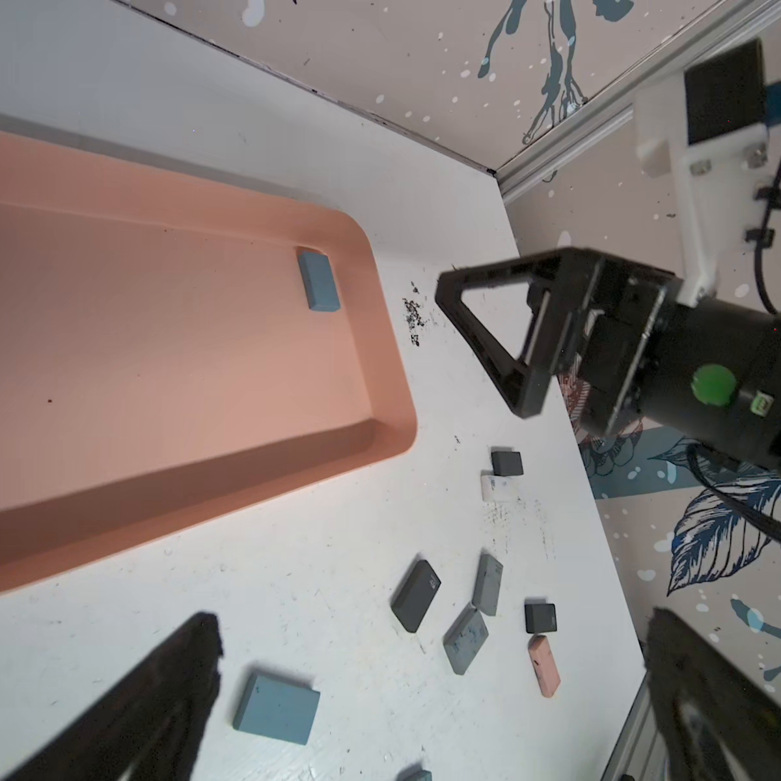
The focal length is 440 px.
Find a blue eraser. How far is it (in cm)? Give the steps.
Pixel: (313, 264)
Opposite edges: (311, 250), (326, 311)
Span in pixels = sqrt((326 - 311)^2 + (311 - 250)^2) = 63 px
Real span ≈ 4.8 cm
Distance from the camera = focal length * real span / span in pixels = 440 * 4.8 / 63 = 33.5 cm
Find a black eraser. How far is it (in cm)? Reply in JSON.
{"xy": [422, 584], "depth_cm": 34.8}
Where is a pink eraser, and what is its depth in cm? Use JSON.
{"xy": [539, 649], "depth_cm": 43.6}
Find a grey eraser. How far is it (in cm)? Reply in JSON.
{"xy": [491, 571], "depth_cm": 41.5}
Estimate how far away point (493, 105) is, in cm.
58.1
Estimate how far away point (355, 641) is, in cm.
30.3
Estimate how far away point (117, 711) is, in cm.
6.7
